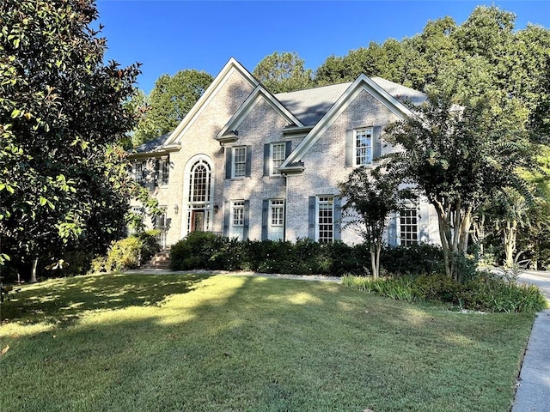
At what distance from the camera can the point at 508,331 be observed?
5.69 m

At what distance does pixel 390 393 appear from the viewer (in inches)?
134

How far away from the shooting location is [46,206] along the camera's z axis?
174 inches

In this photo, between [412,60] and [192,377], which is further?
[412,60]

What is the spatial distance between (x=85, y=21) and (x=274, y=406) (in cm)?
604

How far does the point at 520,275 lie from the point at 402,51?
27.7 m

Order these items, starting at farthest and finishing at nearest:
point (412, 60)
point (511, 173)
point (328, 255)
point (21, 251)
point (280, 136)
point (412, 60) > point (280, 136) > point (328, 255) > point (511, 173) > point (21, 251)

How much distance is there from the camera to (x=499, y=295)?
25.4 feet

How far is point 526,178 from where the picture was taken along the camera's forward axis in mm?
17797

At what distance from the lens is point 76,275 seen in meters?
15.0

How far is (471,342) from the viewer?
512cm

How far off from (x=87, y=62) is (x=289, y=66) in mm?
37357

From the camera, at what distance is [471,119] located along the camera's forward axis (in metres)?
8.24

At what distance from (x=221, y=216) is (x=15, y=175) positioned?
15.1 metres

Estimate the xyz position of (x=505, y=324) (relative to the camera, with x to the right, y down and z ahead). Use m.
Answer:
(4.04, 2.07, 6.22)

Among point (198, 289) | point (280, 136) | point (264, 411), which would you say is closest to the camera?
point (264, 411)

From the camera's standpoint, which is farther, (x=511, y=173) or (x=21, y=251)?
(x=511, y=173)

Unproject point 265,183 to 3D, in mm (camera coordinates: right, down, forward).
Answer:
(-487, -1122, 17516)

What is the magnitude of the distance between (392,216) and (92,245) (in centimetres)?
1067

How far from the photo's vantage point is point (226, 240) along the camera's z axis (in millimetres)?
15758

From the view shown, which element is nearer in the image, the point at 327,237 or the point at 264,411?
the point at 264,411

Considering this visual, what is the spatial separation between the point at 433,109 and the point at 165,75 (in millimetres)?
33448

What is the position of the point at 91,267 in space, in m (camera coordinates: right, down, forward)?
(-8.27, 2.77, 16.02)
